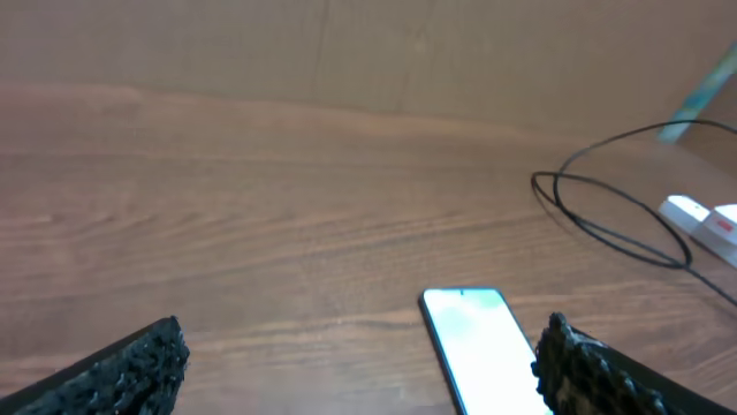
Required end-effector translation to the phone located at 484,353? In mm, please.
Right by 83 mm, down by 139 mm, forward by 124 mm
